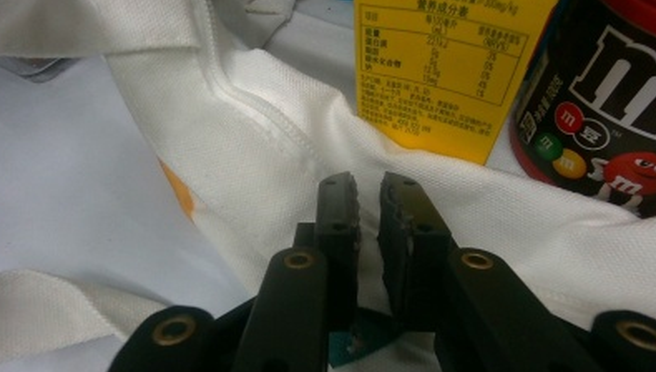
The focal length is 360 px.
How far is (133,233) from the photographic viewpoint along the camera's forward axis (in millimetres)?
126

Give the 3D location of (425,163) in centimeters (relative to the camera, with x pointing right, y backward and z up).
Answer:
(2.8, -10.2, 0.6)

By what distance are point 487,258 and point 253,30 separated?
0.15m

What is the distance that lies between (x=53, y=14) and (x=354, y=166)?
0.09 metres

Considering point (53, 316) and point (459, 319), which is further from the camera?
point (53, 316)

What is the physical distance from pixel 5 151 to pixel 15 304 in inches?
3.72

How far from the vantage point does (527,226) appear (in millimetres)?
99

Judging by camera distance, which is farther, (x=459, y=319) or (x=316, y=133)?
(x=316, y=133)

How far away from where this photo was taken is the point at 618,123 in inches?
3.51

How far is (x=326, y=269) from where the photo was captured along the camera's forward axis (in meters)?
0.06

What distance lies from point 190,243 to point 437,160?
0.08m

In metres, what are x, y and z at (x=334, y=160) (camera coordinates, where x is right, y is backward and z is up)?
(0.002, -0.107, 0.008)

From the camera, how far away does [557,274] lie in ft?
0.30

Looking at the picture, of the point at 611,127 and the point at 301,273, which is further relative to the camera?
the point at 611,127

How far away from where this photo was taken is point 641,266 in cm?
8.6

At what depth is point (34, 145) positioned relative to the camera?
0.15 meters

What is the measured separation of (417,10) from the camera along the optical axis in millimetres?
80

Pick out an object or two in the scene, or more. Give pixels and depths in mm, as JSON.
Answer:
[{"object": "dark round tin", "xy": [610, 107], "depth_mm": 89}, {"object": "white cloth", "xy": [253, 140], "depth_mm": 104}, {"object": "yellow carton", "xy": [442, 65], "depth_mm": 86}]
